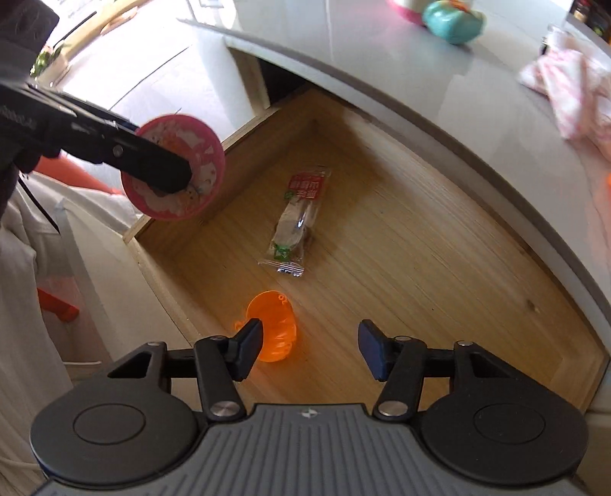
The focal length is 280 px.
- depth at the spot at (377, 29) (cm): 16.5
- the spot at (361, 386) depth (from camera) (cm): 24.4
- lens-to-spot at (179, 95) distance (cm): 65.1
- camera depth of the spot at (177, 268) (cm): 28.3
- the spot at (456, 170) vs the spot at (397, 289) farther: spot at (397, 289)
